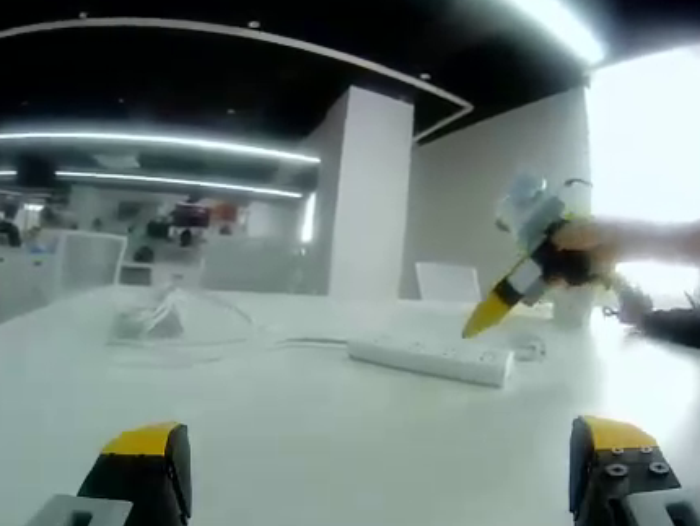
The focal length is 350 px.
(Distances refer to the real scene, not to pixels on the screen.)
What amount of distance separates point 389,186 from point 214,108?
7.359ft

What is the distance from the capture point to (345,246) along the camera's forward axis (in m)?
3.005

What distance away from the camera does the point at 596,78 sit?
5.788ft

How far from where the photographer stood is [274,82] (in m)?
3.090

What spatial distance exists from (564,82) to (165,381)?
2829mm

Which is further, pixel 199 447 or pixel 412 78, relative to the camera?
pixel 412 78

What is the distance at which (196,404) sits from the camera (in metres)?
0.213

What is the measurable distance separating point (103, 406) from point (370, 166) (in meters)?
3.093

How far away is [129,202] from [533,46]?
179.44 inches

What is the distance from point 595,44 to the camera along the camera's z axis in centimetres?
163.3

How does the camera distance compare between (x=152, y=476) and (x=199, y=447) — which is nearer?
(x=152, y=476)

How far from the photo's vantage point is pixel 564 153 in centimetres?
198.4

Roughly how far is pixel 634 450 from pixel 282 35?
10.041 feet

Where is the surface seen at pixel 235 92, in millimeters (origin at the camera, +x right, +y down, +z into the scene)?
(-1246, -1817, 3220)

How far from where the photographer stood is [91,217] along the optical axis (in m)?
3.437

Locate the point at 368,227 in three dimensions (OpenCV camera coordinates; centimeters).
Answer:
(16.7, -32.0, 307.9)

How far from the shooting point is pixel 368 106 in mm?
3070

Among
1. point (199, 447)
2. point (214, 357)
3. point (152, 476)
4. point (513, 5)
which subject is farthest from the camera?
point (513, 5)

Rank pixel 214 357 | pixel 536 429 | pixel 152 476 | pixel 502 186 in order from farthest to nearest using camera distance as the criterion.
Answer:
pixel 502 186, pixel 214 357, pixel 536 429, pixel 152 476

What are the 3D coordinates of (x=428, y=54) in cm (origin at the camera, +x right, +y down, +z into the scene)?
(62.3, -170.8, 239.8)

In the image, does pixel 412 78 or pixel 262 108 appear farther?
pixel 262 108

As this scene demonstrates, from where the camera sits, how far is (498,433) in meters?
0.212

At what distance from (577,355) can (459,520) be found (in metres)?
0.454
